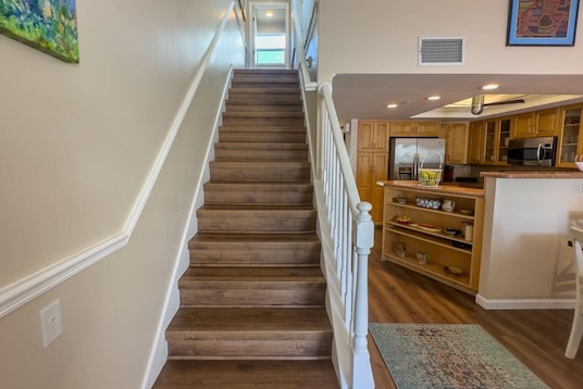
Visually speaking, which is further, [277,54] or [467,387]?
[277,54]

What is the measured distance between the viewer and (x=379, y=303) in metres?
2.93

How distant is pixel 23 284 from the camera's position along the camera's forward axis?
678mm

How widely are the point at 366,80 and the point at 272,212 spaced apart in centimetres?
148

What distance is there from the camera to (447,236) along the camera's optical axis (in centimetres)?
340

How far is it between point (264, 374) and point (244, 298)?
1.51 feet

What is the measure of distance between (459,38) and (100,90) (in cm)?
262

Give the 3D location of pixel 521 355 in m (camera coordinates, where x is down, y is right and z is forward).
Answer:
(1.14, 1.62, 2.24)

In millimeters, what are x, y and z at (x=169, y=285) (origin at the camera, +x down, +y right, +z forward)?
(522, -709, 1706)

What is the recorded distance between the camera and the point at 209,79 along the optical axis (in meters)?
2.67

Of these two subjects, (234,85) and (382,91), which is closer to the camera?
(382,91)

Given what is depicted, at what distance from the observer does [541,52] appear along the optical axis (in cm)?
249

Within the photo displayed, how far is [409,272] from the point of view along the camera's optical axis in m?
3.77

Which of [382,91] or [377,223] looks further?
[377,223]

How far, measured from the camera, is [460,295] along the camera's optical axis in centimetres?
320

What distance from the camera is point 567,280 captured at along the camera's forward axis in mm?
2985

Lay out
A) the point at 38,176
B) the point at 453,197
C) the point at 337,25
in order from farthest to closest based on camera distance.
the point at 453,197, the point at 337,25, the point at 38,176

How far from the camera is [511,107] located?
16.2ft

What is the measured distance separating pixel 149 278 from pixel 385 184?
11.2 feet

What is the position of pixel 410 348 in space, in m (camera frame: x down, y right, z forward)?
(1.11, 0.86, 2.25)

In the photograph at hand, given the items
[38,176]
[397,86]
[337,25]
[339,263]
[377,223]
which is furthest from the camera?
[377,223]

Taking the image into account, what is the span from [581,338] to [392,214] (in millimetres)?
2146

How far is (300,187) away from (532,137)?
13.9ft
